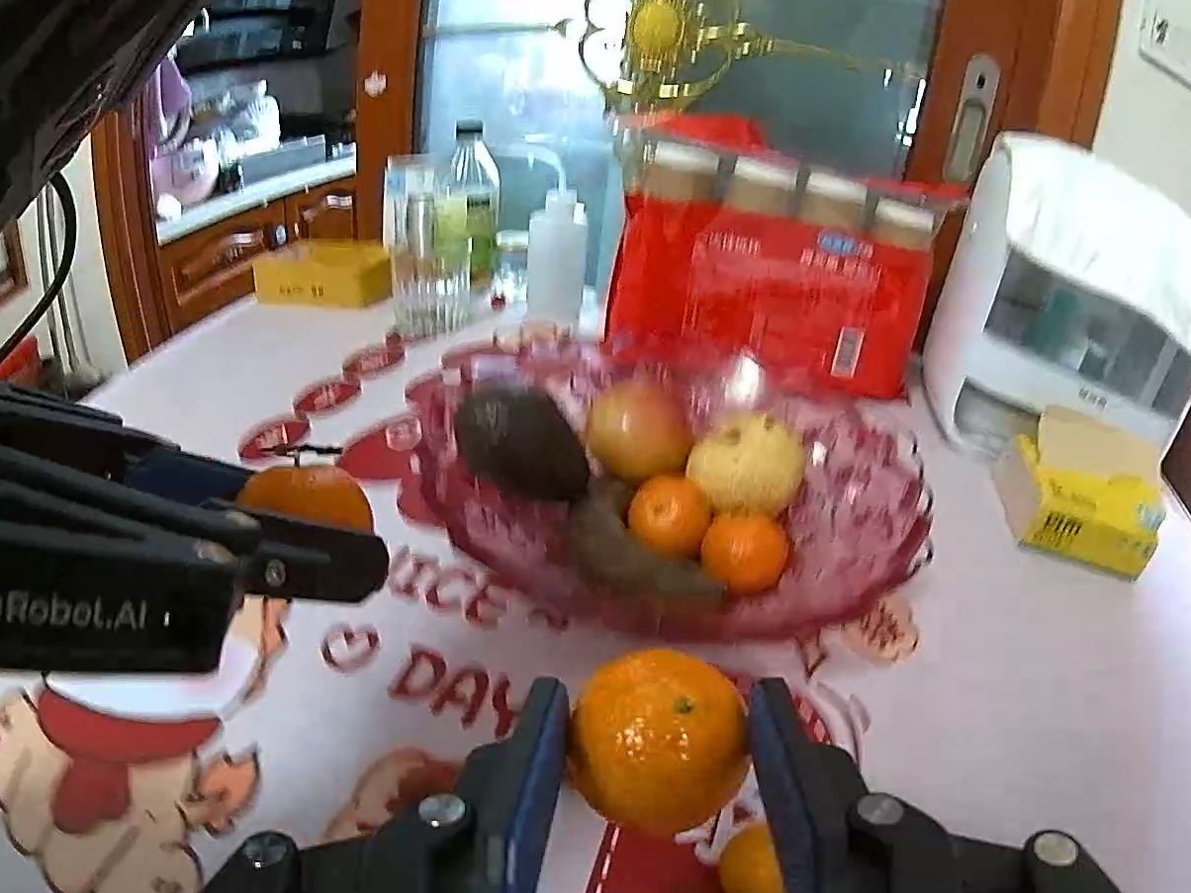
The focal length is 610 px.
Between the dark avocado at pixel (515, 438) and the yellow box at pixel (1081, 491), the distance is 0.409 m.
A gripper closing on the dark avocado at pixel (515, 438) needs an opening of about 0.063 m.
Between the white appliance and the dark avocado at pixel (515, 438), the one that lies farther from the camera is the white appliance.
